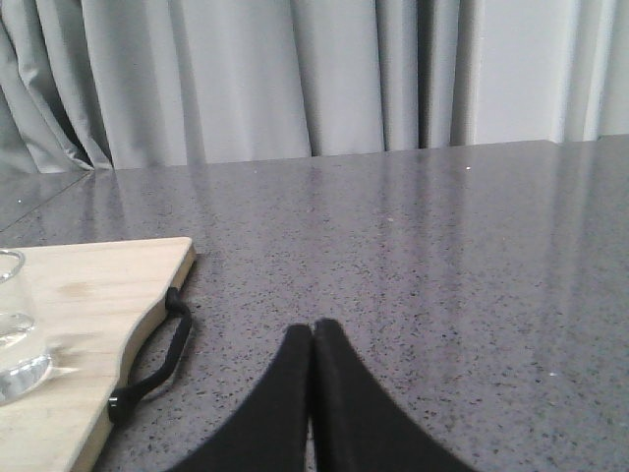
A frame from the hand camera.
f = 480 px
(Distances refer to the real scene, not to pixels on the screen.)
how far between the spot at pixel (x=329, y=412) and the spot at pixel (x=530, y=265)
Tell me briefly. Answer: Somewhere around 31.5 cm.
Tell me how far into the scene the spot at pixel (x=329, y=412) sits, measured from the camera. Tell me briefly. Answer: 8.0 cm from the camera.
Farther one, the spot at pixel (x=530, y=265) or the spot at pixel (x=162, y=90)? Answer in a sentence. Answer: The spot at pixel (x=162, y=90) is deeper.
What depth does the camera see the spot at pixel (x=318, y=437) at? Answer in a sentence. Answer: It's about 8.9 cm away.
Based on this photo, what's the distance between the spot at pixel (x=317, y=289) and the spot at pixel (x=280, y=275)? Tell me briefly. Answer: roughly 3.7 cm
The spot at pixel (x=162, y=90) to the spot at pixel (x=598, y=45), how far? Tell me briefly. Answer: Close to 60.2 cm.
